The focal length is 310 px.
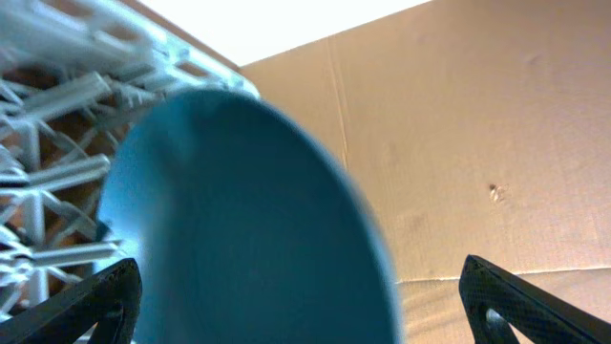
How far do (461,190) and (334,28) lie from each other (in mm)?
328

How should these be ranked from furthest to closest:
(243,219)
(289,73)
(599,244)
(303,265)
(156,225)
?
1. (289,73)
2. (599,244)
3. (156,225)
4. (243,219)
5. (303,265)

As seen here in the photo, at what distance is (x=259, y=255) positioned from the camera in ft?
0.579

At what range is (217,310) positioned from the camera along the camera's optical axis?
0.193 metres

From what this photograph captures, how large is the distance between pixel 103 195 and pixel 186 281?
0.247ft

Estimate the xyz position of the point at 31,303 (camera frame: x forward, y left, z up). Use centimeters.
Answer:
(20.3, 17.9, -8.8)

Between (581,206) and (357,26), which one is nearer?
(581,206)

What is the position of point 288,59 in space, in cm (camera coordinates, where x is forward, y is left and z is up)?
(56.0, 2.5, 20.0)

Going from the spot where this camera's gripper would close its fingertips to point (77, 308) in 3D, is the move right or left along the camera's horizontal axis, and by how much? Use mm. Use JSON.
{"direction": "left", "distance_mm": 46}

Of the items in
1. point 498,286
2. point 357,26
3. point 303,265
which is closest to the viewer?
point 498,286

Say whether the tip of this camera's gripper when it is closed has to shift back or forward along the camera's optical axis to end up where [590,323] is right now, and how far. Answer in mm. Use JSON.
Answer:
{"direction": "back", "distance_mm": 36}

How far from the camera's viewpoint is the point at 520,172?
1.386 ft

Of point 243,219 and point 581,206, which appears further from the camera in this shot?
point 581,206

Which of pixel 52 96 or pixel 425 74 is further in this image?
pixel 425 74

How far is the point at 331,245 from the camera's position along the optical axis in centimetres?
14.4

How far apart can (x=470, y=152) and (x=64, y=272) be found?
0.482 m

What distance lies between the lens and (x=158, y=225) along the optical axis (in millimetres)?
203

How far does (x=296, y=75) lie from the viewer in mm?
554

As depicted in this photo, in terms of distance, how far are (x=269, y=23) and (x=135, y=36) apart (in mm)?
275

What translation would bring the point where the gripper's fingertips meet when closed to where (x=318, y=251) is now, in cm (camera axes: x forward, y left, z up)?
(5.5, -0.8, -0.5)

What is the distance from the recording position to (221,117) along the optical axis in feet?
0.525

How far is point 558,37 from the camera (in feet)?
1.356

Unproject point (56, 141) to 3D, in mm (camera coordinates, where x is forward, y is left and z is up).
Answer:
(232, 186, 22)

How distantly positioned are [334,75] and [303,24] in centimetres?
9.7

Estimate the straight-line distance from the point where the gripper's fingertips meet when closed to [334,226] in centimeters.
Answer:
5.0

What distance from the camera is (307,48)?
549 mm

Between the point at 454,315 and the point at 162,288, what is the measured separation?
16.27 inches
